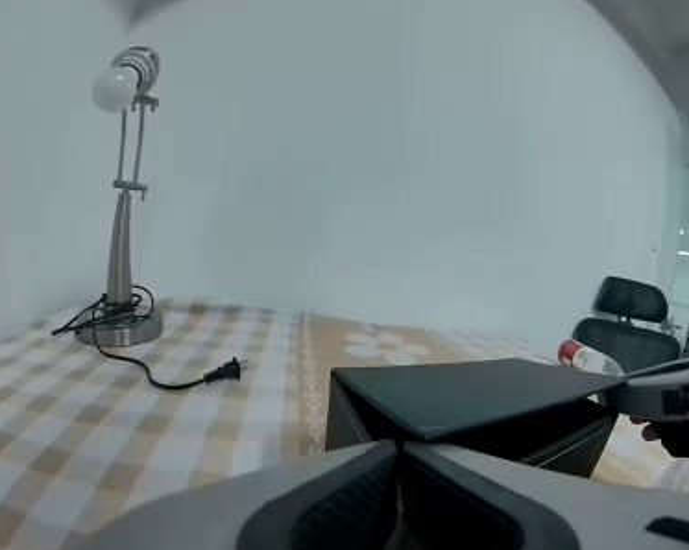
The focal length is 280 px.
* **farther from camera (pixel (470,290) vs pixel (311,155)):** Pixel (470,290).
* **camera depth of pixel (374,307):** 714 mm.
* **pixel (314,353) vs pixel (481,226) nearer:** Pixel (314,353).
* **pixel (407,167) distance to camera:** 690 mm.
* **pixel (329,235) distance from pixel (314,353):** 309 mm.
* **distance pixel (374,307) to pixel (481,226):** 396 mm.
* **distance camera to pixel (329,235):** 676 mm.
